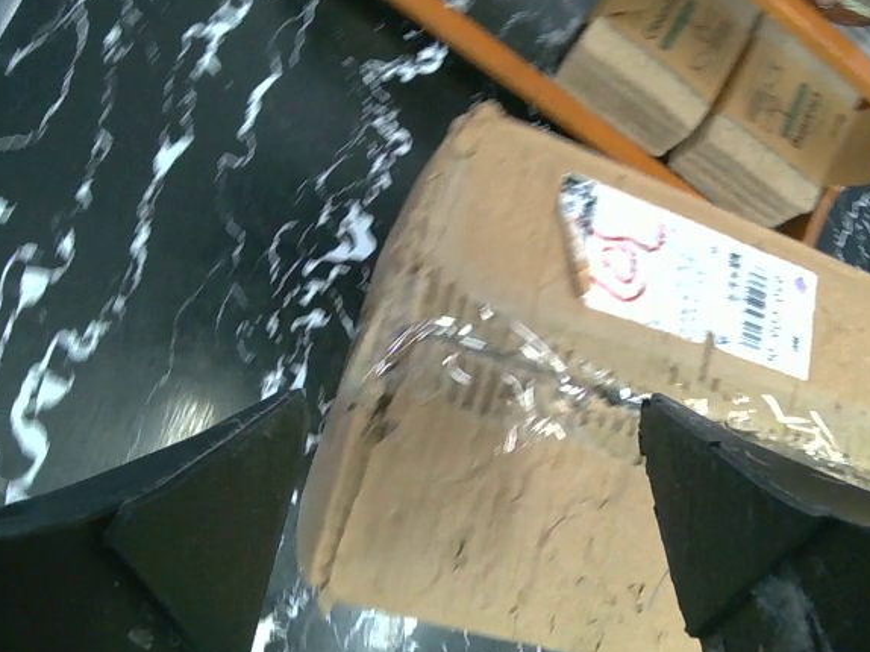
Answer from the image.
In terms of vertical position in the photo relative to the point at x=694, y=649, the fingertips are further up.
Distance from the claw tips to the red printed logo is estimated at 11 cm.
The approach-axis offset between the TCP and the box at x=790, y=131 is 30 cm.
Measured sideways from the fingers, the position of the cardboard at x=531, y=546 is 2 cm right.
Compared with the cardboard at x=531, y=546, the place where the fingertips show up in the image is higher.
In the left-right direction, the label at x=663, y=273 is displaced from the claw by 8 cm right.
